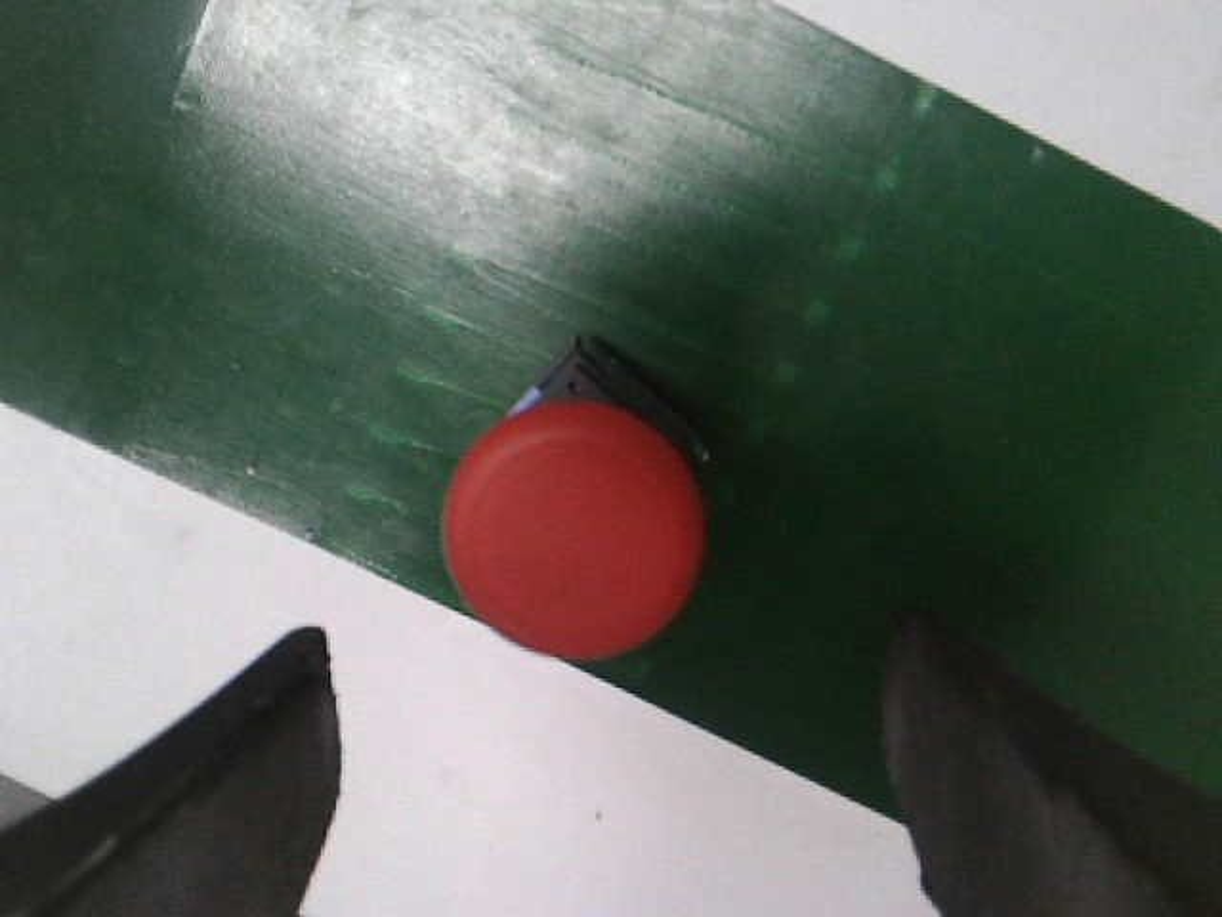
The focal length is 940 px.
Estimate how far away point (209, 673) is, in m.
0.300
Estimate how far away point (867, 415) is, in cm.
20.5
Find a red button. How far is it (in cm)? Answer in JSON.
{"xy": [575, 516], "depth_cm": 14.3}
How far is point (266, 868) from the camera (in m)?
0.092
